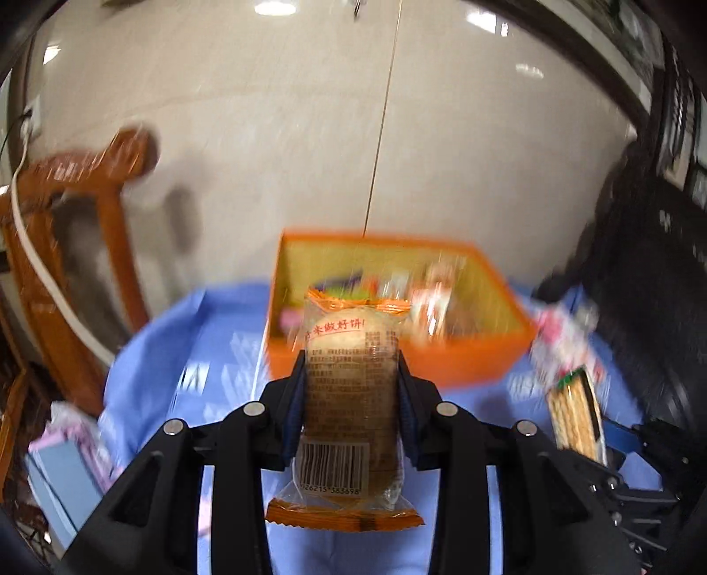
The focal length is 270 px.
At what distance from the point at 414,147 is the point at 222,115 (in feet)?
0.88

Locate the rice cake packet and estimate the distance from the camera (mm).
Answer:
(354, 398), 102 mm

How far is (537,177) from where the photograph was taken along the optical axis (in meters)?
0.37

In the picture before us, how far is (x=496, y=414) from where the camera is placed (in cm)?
32.4

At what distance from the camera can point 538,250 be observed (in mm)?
478

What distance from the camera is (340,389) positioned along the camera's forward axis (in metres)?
0.10

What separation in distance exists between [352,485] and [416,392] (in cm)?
4.5

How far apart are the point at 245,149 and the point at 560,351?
55.4 centimetres

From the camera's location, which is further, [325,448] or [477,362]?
[477,362]

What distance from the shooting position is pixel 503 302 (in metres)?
0.37

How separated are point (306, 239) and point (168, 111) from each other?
295 millimetres

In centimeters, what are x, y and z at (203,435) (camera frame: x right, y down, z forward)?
(-4.8, 4.7, 7.1)

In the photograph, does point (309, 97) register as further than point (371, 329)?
Yes

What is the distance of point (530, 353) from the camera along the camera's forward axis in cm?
40.0

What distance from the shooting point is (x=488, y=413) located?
324 mm

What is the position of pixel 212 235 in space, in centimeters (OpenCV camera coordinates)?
(-22.0, -9.0, 39.1)

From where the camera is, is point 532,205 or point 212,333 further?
point 532,205

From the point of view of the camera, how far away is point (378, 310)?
0.12 metres
